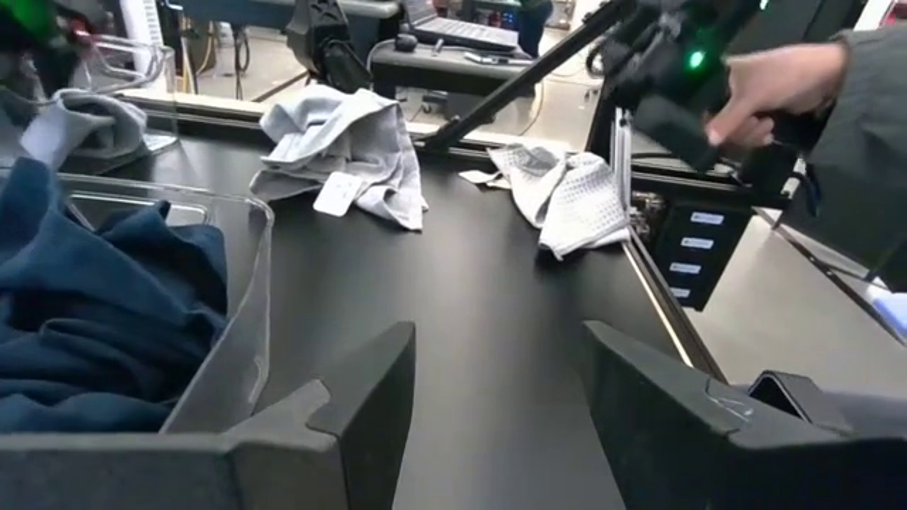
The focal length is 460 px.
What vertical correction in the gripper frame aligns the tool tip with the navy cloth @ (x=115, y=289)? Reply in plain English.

The TCP, moving up or down in the gripper's own frame to center on the navy cloth @ (x=115, y=289), needs to go 2.1cm down.

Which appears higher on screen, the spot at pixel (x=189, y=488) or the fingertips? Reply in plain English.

The fingertips are higher in the frame.

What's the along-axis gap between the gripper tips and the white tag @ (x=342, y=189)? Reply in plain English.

The approach-axis offset between the TCP and the white tag @ (x=342, y=189) is 38.0cm.

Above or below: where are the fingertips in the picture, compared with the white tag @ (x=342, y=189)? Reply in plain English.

In the picture, the fingertips are below the white tag @ (x=342, y=189).

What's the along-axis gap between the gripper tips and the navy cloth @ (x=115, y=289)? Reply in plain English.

The approach-axis offset between the TCP and the navy cloth @ (x=115, y=289) is 7.7cm.

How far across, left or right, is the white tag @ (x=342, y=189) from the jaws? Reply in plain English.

The horizontal offset in the image from the tool tip to the white tag @ (x=342, y=189) is 13.2cm left.

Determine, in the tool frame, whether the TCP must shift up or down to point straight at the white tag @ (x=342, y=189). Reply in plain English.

To aim directly at the white tag @ (x=342, y=189), the end effector must shift, in its own frame, down.

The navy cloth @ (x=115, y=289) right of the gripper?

no

